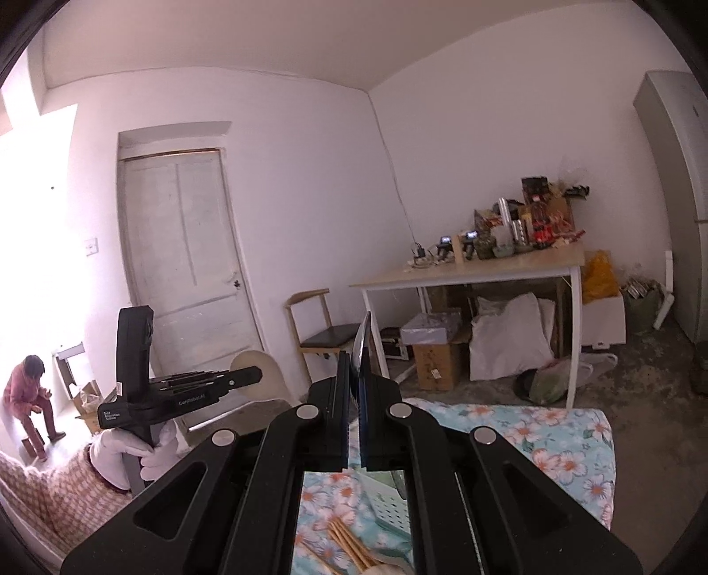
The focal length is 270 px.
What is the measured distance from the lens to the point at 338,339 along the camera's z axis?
164.8cm

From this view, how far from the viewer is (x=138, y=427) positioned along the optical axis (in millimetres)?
158

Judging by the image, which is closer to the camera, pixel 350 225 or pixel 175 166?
pixel 175 166

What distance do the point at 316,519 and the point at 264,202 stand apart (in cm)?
189.1

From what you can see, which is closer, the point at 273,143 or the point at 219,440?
the point at 219,440

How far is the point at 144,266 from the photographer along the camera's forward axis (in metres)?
1.410

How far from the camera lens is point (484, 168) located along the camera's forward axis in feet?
6.338

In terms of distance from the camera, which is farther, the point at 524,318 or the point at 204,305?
the point at 204,305

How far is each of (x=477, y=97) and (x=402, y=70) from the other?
38.07 inches

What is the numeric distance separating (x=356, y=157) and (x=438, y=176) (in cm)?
80.1

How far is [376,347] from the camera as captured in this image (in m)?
1.616

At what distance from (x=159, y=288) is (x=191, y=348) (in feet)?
1.523

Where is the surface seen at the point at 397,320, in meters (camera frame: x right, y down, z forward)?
(0.438, 0.256, 2.514)

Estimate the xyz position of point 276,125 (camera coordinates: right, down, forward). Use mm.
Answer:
(-604, -1365, 1873)

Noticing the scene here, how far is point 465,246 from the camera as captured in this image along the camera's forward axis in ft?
4.729

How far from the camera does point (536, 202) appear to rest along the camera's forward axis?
114.7 cm

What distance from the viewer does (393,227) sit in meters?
2.620

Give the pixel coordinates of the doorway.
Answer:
(26, 247)
